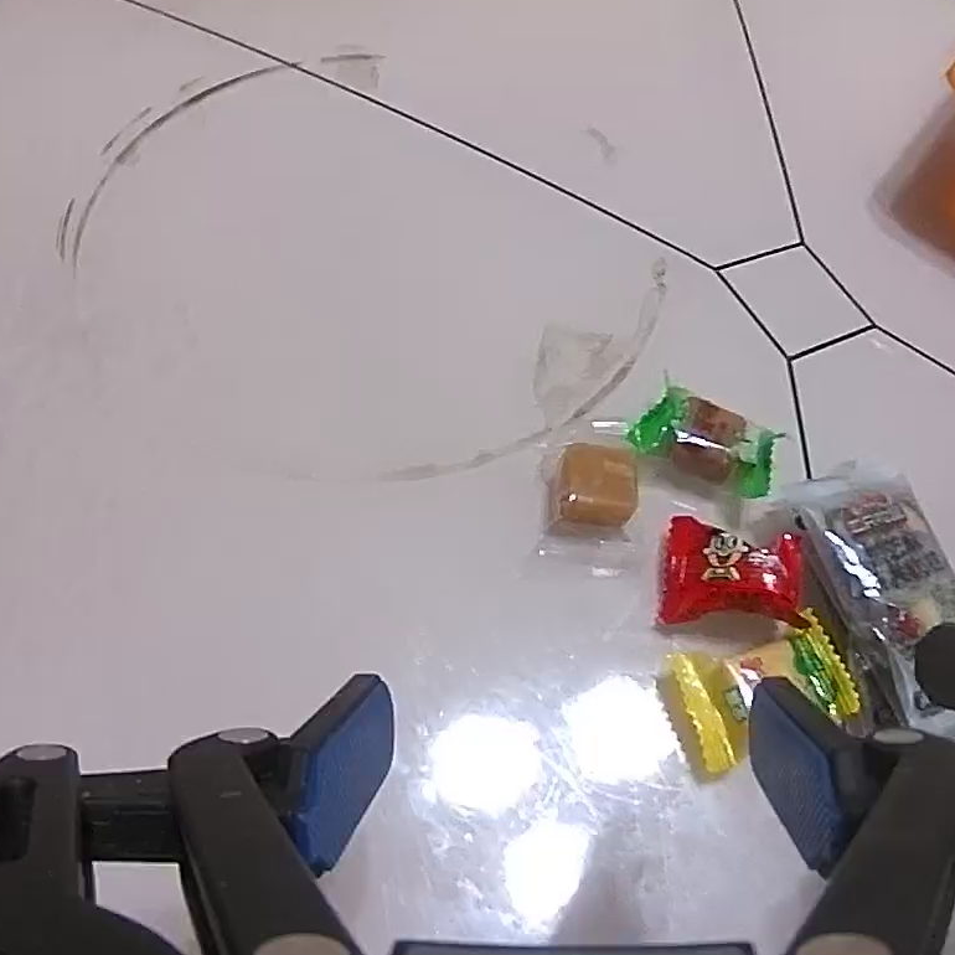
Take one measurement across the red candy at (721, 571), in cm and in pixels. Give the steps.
True size ≈ 3.8 cm
Endpoints: (662, 569), (800, 575)
Size in the image = √((800 − 662)² + (575 − 569)²) = 138 px
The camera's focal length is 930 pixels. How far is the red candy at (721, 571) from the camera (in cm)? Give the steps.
Depth = focal length × true size / size in the image = 930 × 3.8 / 138 = 25.6 cm
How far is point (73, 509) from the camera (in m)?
0.24
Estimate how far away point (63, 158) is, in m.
0.31
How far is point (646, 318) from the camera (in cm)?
31.2
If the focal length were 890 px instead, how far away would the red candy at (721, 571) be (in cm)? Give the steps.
Depth = focal length × true size / size in the image = 890 × 3.8 / 138 = 24.5 cm
